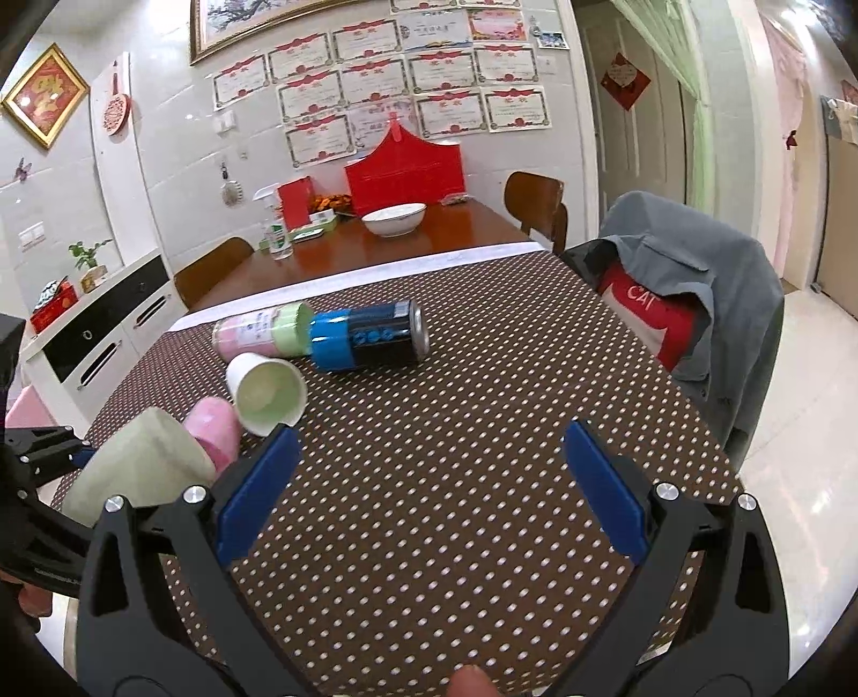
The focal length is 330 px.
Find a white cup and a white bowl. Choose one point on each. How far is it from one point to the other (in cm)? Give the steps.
White cup: at (266, 388), depth ≈ 29.2 cm
White bowl: at (394, 221), depth ≈ 77.3 cm
Gap across the image ≈ 33.0 cm
Depth gap = 77.3 - 29.2 = 48.1 cm
Straight-line distance = sqrt(gap across the image^2 + depth gap^2) = sqrt(33.0^2 + 48.1^2) = 58.3 cm
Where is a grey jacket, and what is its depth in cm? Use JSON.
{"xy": [671, 247], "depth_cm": 49.6}
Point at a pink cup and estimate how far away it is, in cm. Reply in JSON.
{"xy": [213, 424], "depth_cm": 23.3}
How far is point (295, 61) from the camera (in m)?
0.932
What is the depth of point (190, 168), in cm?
109.0
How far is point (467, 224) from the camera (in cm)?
80.2
